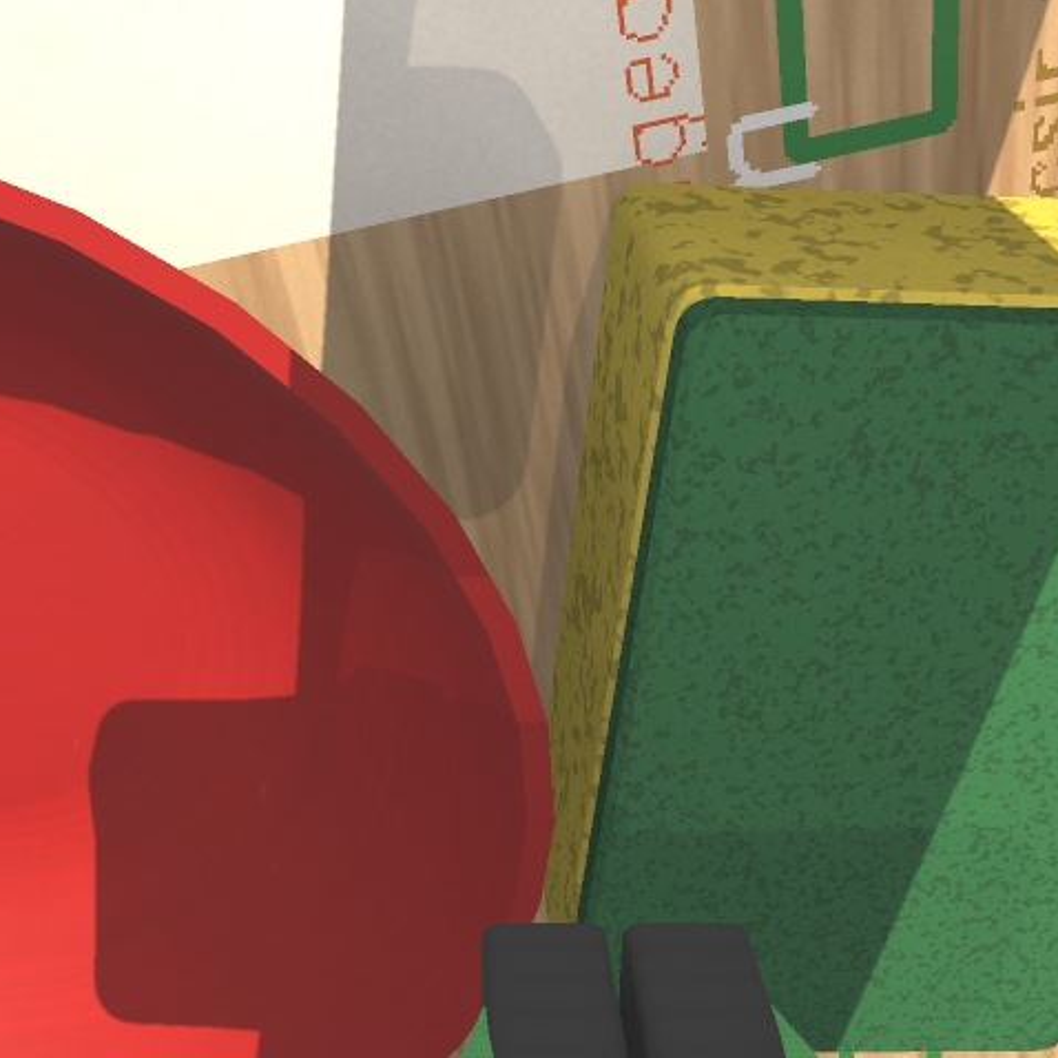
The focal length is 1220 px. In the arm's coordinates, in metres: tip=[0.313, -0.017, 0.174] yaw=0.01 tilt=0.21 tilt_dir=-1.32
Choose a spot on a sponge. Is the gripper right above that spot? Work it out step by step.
Sponge: at (926, 581)
Where the gripper would land: (498, 408)
Gap right in the image ~ 0.040 m
Gap up in the image ~ 0.001 m
Image right, in the arm's axes = (cos(yaw), sin(yaw)) = (cos(0.01), sin(0.01)) = (1.000, 0.010)
Image up, in the arm's axes = (-sin(yaw), cos(yaw)) = (-0.010, 1.000)
Move = gap right * image right + gap up * image up = 0.040 * (1.000, 0.010) + 0.001 * (-0.010, 1.000) = (0.040, 0.001) m
Goal = tip + move = (0.313, -0.017) + (0.040, 0.001) = (0.353, -0.016) m
Distance to move = sqrt(0.040**2 + 0.001**2) = 0.040 m
Lined up (within 0.02 m)? 0.040 >= 0.02, so no
